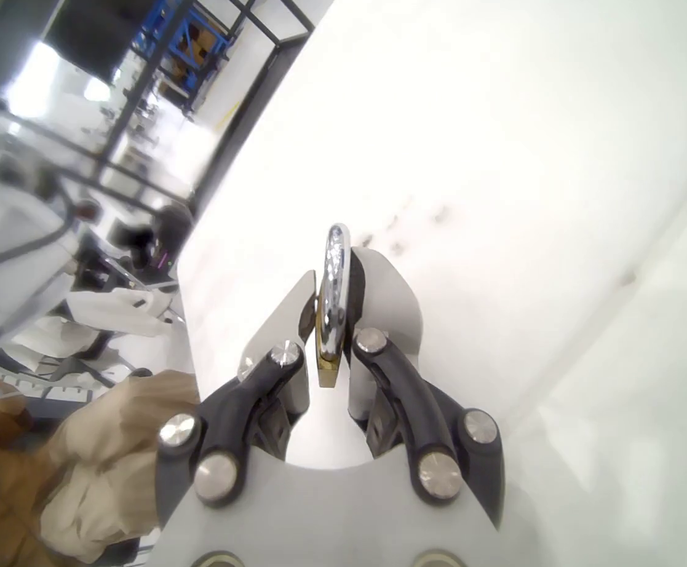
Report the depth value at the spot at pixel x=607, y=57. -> Approximately 11.9 centimeters.
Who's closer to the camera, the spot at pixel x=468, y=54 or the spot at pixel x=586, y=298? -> The spot at pixel x=586, y=298.
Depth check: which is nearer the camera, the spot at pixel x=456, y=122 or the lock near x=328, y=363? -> The lock near x=328, y=363.
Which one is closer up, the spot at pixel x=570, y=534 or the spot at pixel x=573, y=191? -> The spot at pixel x=570, y=534.
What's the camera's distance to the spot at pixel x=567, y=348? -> Approximately 10.2 centimeters.
